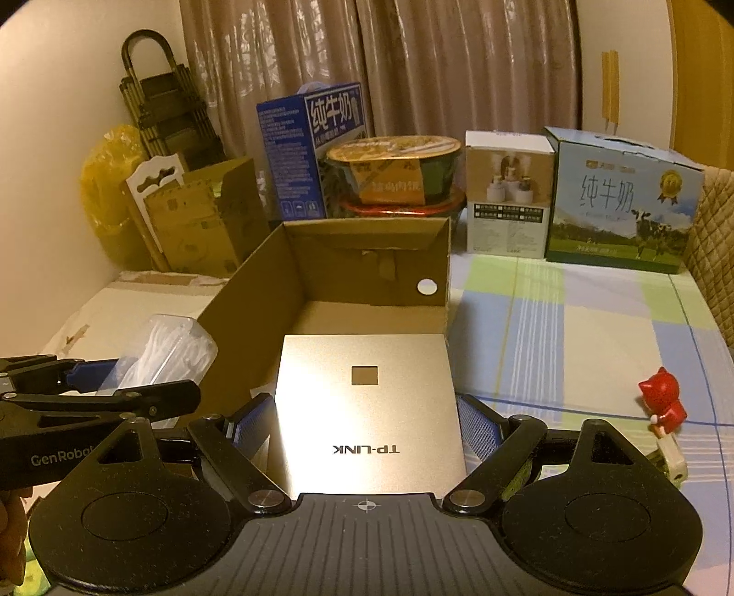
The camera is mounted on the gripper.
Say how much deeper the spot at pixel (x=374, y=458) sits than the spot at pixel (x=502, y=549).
My estimate is 8.0 cm.
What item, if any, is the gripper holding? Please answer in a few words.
A flat gold TP-LINK box
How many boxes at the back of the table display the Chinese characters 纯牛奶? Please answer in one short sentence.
There are two such boxes.
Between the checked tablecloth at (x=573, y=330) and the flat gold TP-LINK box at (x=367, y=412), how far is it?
~35.9 cm
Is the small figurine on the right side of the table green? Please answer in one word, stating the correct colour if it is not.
Red
